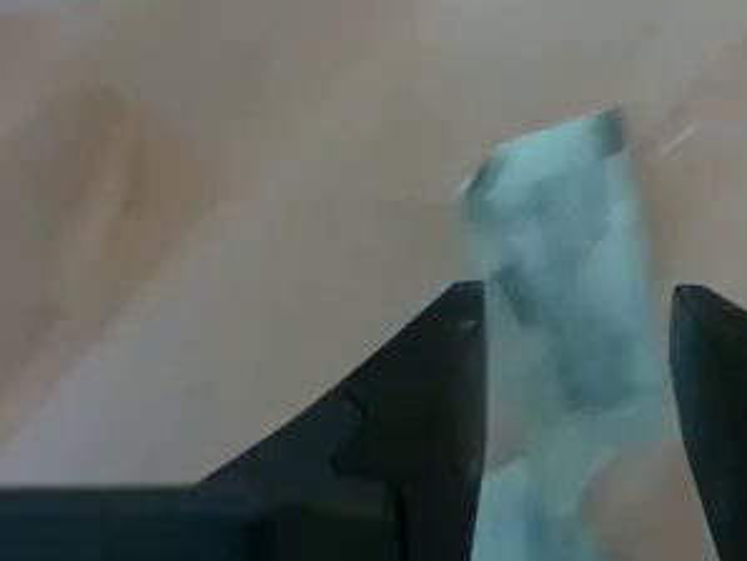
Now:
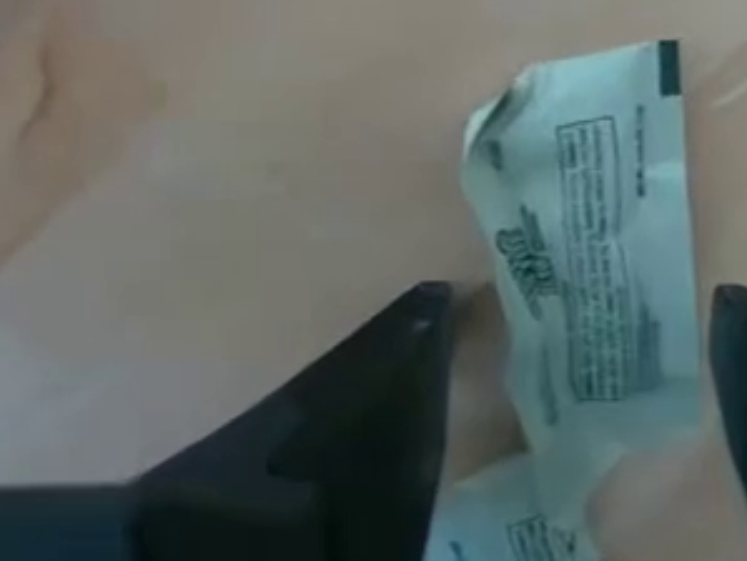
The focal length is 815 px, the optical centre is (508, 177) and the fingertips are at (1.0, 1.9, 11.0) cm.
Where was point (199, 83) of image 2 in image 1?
[251, 174]
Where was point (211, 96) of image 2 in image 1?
[261, 183]
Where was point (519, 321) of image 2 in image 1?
[512, 346]
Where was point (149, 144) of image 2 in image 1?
[215, 222]
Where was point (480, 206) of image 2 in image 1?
[475, 253]
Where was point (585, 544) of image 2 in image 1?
[586, 535]
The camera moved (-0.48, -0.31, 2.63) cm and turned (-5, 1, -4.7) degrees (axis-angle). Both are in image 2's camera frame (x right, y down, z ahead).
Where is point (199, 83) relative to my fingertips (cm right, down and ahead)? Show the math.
Match in image 1: (251, 174)
Lens distortion: small
With the camera's turn undone = (251, 174) rotated by (5, -1, 4.7) degrees = (238, 81)
Parallax in x = 238 − 199 = 39 px
Pixels from centre = 238 − 508 = -270 px
Depth = (focal length × move right − pixels from centre × move ahead) / parallax = (815 × (-0.48) − (-270) × 2.63) / 39 = (-391.2 − (-710.1)) / 39 = 318.9 / 39 = 8.2 cm
Right of the camera = (x − centre x) × depth / focal length = (199 − 508) × 8.2 / 815 = -3.1 cm
Down from the camera = (y − centre y) × depth / focal length = (83 − 177) × 8.2 / 815 = -0.9 cm
Offset = (right, down, depth) − fingertips = (-3.1, -0.9, 8.2) − (1.0, 1.9, 11.0) = (-4.1, -2.8, -2.8) cm
Between the fingers? no
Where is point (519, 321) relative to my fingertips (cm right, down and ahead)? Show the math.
Match in image 1: (512, 346)
Lens distortion: small
With the camera's turn undone = (512, 346) rotated by (5, -1, 4.7) degrees = (487, 272)
Parallax in y = 272 − 321 = -49 px
Pixels from centre = 272 − 177 = 95 px
Depth = (focal length × move down − pixels from centre × move ahead) / parallax = (815 × (-0.31) − 95 × 2.63) / (-49) = (-252.65 − 249.85) / (-49) = -502.5 / (-49) = 10.3 cm
Right of the camera = (x − centre x) × depth / focal length = (519 − 508) × 10.3 / 815 = 0.1 cm
Down from the camera = (y − centre y) × depth / focal length = (321 − 177) × 10.3 / 815 = 1.8 cm
Offset = (right, down, depth) − fingertips = (0.1, 1.8, 10.3) − (1.0, 1.9, 11.0) = (-0.9, -0.1, -0.7) cm
Between the fingers? yes
